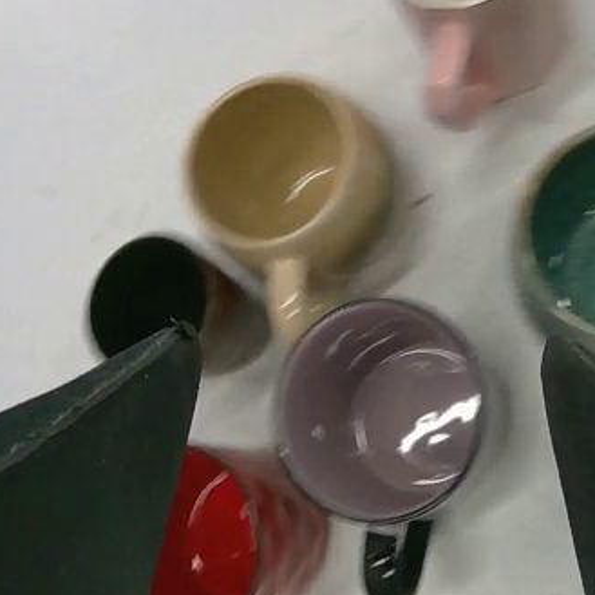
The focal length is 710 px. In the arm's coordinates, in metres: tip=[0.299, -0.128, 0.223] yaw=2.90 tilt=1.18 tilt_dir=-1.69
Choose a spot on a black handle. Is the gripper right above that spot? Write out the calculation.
Black handle: at (395, 566)
Spot straight below the gripper: (503, 418)
Offset right in the image ~ -0.034 m
Offset up in the image ~ -0.062 m
Image right, in the arm's axes = (cos(yaw), sin(yaw)) = (cos(2.90), sin(2.90)) = (-0.971, 0.239)
Image up, in the arm's axes = (-sin(yaw), cos(yaw)) = (-0.239, -0.971)
Move = offset right * image right + offset up * image up = -0.034 * (-0.971, 0.239) + (-0.062) * (-0.239, -0.971) = (0.048, 0.052) m
Target = tip + move = (0.299, -0.128) + (0.048, 0.052) = (0.347, -0.076) m
Distance to move = sqrt(0.048**2 + 0.052**2) = 0.071 m
Lined up (within 0.02 m)? 0.071 >= 0.02, so no
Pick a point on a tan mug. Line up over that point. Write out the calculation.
Tan mug: at (290, 176)
Spot straight below the gripper: (503, 418)
Offset right in the image ~ -0.112 m
Offset up in the image ~ 0.131 m
Image right, in the arm's axes = (cos(yaw), sin(yaw)) = (cos(2.90), sin(2.90)) = (-0.971, 0.239)
Image up, in the arm's axes = (-sin(yaw), cos(yaw)) = (-0.239, -0.971)
Move = offset right * image right + offset up * image up = -0.112 * (-0.971, 0.239) + 0.131 * (-0.239, -0.971) = (0.077, -0.154) m
Target = tip + move = (0.299, -0.128) + (0.077, -0.154) = (0.376, -0.282) m
Distance to move = sqrt(0.077**2 + (-0.154)**2) = 0.172 m
Already lined up (within 0.02 m)? 0.172 >= 0.02, so no
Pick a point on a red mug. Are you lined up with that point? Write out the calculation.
Red mug: at (205, 556)
Spot straight below the gripper: (503, 418)
Offset right in the image ~ -0.155 m
Offset up in the image ~ -0.070 m
Image right, in the arm's axes = (cos(yaw), sin(yaw)) = (cos(2.90), sin(2.90)) = (-0.971, 0.239)
Image up, in the arm's axes = (-sin(yaw), cos(yaw)) = (-0.239, -0.971)
Move = offset right * image right + offset up * image up = -0.155 * (-0.971, 0.239) + (-0.070) * (-0.239, -0.971) = (0.167, 0.031) m
Target = tip + move = (0.299, -0.128) + (0.167, 0.031) = (0.466, -0.097) m
Distance to move = sqrt(0.167**2 + 0.031**2) = 0.170 m
Lined up (within 0.02 m)? 0.170 >= 0.02, so no
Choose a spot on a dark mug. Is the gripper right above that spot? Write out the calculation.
Dark mug: at (160, 297)
Spot straight below the gripper: (503, 418)
Offset right in the image ~ -0.161 m
Offset up in the image ~ 0.056 m
Image right, in the arm's axes = (cos(yaw), sin(yaw)) = (cos(2.90), sin(2.90)) = (-0.971, 0.239)
Image up, in the arm's axes = (-sin(yaw), cos(yaw)) = (-0.239, -0.971)
Move = offset right * image right + offset up * image up = -0.161 * (-0.971, 0.239) + 0.056 * (-0.239, -0.971) = (0.143, -0.093) m
Target = tip + move = (0.299, -0.128) + (0.143, -0.093) = (0.442, -0.221) m
Distance to move = sqrt(0.143**2 + (-0.093)**2) = 0.171 m
Lined up (within 0.02 m)? 0.171 >= 0.02, so no
